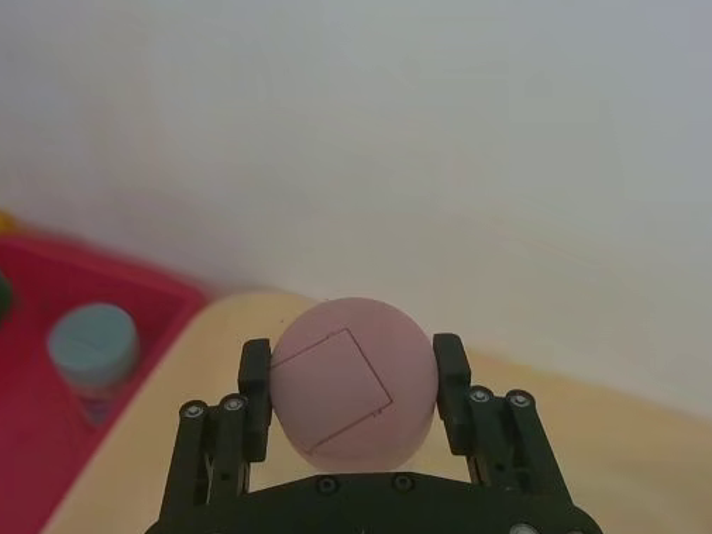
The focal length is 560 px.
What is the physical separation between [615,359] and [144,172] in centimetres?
30.9

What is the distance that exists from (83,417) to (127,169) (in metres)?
0.173

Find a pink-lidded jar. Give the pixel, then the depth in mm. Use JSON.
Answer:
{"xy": [350, 416], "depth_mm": 162}

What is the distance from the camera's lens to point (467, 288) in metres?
0.319

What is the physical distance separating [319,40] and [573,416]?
26.9cm

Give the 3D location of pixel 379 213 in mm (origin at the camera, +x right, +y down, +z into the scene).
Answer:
(13, -29, 305)

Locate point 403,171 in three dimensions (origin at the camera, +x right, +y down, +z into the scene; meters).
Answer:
(0.024, -0.049, 0.281)

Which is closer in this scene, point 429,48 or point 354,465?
point 354,465

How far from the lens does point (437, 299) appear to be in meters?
0.333

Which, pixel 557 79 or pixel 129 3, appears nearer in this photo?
pixel 557 79

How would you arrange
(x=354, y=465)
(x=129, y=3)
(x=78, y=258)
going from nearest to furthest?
(x=354, y=465), (x=129, y=3), (x=78, y=258)

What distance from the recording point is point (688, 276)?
272 millimetres

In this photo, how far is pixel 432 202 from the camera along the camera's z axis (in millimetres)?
287

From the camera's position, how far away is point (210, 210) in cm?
35.5

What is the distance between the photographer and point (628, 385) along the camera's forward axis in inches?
13.00

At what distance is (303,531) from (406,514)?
0.064ft

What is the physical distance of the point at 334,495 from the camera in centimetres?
11.1

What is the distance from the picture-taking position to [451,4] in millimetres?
219
